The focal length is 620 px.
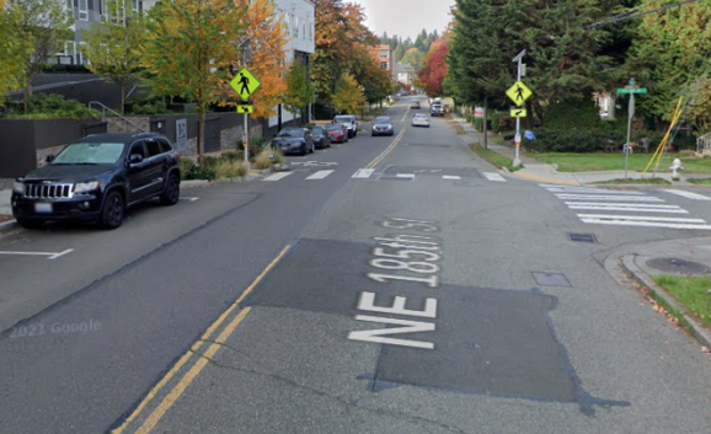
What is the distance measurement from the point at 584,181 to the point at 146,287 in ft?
55.7

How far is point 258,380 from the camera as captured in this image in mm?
5377

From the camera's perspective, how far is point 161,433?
4.48 m

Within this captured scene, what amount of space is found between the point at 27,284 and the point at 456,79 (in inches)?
1429

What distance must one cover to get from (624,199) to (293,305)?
12608 mm

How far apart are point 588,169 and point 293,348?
21249 mm

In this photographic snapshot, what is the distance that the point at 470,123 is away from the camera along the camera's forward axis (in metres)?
66.7

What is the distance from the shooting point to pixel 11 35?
11.3 meters

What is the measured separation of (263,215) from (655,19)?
2627 centimetres

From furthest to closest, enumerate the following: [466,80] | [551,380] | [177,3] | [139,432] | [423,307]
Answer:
[466,80] → [177,3] → [423,307] → [551,380] → [139,432]

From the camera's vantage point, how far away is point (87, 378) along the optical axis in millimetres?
5334

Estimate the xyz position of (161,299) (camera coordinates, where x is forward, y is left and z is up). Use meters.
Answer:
(7.50, 2.32, -0.97)

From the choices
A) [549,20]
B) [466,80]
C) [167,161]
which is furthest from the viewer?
[466,80]

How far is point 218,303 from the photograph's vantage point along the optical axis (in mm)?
7400

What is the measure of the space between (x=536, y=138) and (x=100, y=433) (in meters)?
30.8

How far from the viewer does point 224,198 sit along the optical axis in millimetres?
16242

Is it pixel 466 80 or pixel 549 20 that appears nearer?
pixel 549 20

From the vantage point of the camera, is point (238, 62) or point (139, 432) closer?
point (139, 432)

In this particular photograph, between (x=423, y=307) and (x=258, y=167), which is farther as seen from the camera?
(x=258, y=167)

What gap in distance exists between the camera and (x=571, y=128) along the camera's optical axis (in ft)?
107

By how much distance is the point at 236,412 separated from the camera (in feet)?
15.8

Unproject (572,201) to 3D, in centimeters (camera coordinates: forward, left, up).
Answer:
(1678, -577, 46)

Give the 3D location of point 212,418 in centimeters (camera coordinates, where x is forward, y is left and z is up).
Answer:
(472, 106, -148)
